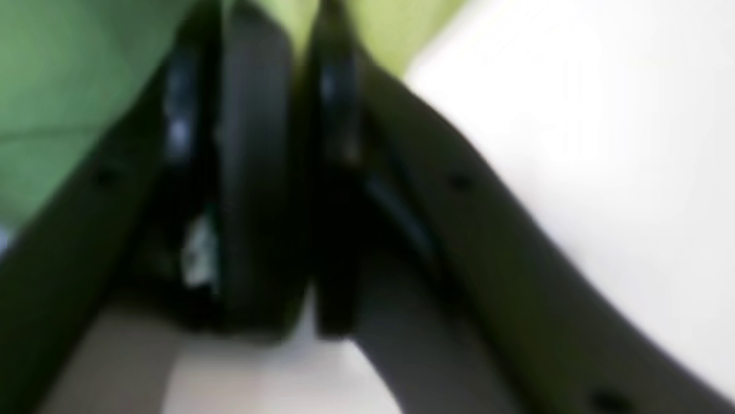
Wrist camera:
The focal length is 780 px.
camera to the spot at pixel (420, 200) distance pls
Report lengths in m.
About 0.08 m.

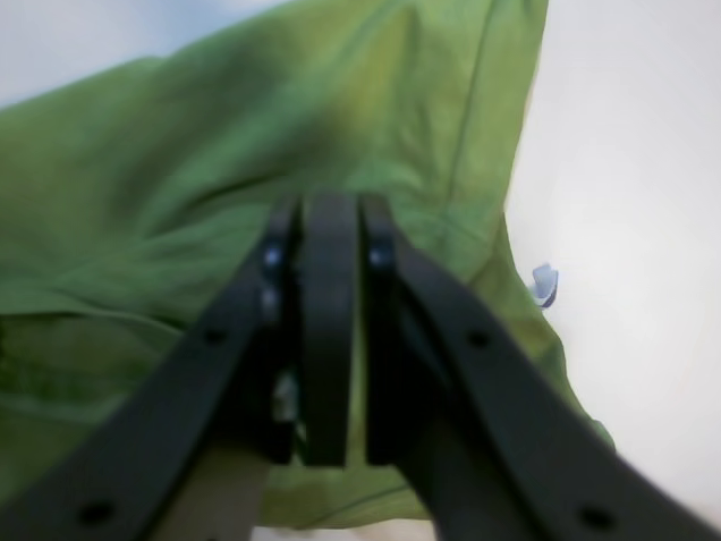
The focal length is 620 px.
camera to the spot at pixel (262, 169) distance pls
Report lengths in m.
About 0.19 m.

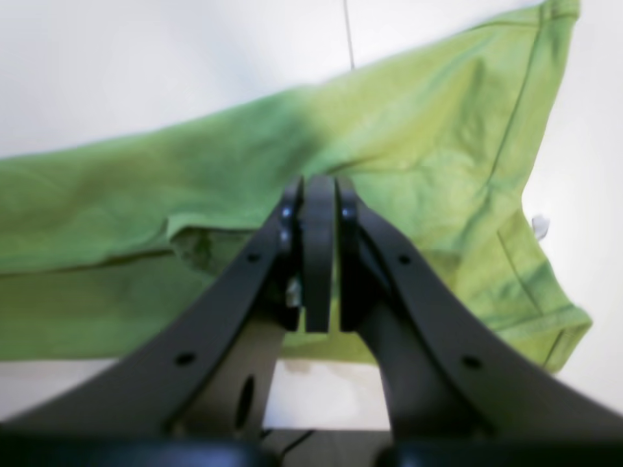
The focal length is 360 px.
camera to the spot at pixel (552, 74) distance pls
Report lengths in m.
About 0.17 m.

